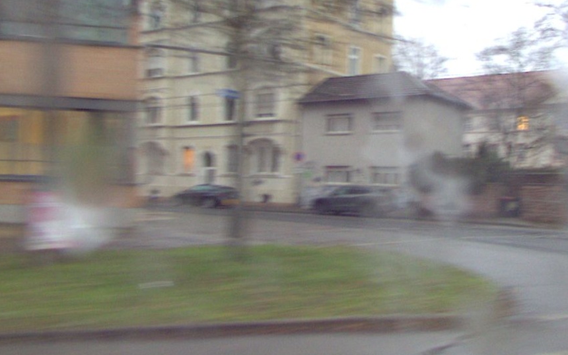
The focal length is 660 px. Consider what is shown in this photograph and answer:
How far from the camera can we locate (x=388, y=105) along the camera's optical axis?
124 ft

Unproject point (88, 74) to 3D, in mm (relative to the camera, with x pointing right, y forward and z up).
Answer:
(-5050, 17196, 2562)

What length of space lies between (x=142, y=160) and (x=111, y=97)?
114ft

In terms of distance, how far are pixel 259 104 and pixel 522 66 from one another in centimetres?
1647

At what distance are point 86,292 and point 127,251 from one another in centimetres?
423

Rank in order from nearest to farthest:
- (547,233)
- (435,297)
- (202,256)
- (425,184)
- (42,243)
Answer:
(435,297)
(42,243)
(202,256)
(547,233)
(425,184)

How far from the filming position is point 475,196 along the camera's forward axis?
34.3m

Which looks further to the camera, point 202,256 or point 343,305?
point 202,256

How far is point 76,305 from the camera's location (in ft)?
23.3

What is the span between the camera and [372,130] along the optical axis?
3845 cm

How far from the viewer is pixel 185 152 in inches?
1923

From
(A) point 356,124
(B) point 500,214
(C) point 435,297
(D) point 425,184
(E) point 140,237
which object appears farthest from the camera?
(A) point 356,124

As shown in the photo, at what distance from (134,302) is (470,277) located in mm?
5412

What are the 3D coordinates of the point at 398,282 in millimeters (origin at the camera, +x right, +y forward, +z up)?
(1615, 9167, -1424)

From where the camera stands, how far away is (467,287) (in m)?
9.18

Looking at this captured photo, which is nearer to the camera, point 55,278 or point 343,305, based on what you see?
point 343,305

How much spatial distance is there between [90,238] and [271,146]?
95.2 feet

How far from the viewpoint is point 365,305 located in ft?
25.1

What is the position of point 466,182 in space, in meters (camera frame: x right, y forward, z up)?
(9.60, 34.26, -0.25)

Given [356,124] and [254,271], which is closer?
[254,271]

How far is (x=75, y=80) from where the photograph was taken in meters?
17.2

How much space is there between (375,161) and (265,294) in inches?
1217

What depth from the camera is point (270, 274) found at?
9.18 metres
